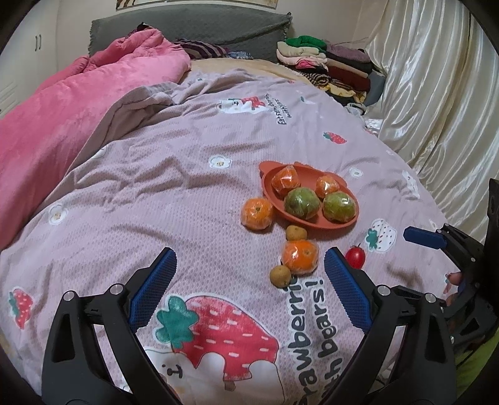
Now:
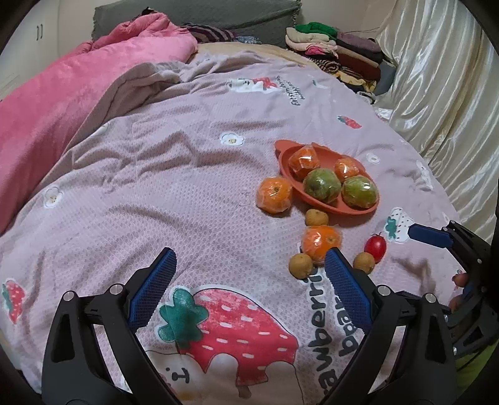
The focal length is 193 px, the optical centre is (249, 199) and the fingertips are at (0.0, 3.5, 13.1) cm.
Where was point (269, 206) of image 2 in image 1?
[252, 224]
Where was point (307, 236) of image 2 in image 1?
[286, 250]
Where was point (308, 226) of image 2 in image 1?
[288, 240]
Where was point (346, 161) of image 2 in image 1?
[326, 178]
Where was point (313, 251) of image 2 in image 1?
[291, 264]
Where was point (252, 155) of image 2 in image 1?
[237, 177]
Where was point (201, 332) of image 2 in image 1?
[192, 334]
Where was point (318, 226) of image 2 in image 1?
[297, 241]
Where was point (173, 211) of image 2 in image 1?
[167, 229]
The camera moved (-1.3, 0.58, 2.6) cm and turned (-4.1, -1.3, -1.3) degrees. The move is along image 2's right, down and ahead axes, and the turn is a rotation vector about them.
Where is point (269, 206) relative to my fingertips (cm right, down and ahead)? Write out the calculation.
Same point in image 1: (252, 224)
Lens distortion: small
Without the rotation = (252, 224) rotated by (4.1, 1.3, 1.3) degrees = (256, 210)
Parallax in x = 256 - 269 = -13 px
Pixels from centre = 256 - 249 = 7 px
Depth = (focal length * move right - pixels from centre * move ahead) / parallax = (193 * (-1.3) - 7 * 2.6) / (-13) = (-250.9 - 18.2) / (-13) = -269.1 / (-13) = 20.7 cm
Right of the camera = (x - centre x) * depth / focal length = (269 - 249) * 20.7 / 193 = 2.1 cm
Down from the camera = (y - centre y) * depth / focal length = (206 - 199) * 20.7 / 193 = 0.8 cm
From the fingertips = (right, down, depth) - fingertips = (2.1, 0.8, 20.7) - (0.0, 3.5, 13.1) = (2.1, -2.7, 7.6) cm
Between the fingers? no
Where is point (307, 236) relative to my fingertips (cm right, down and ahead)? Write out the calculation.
Same point in image 1: (286, 250)
Lens distortion: too large to triangulate
Depth by eye ≈ 18.1 cm
Right of the camera ≈ 5.8 cm
Down from the camera ≈ 3.7 cm
From the fingertips = (right, down, depth) - fingertips = (5.8, 3.7, 18.1) - (0.0, 3.5, 13.1) = (5.8, 0.2, 5.0) cm
Between the fingers? no
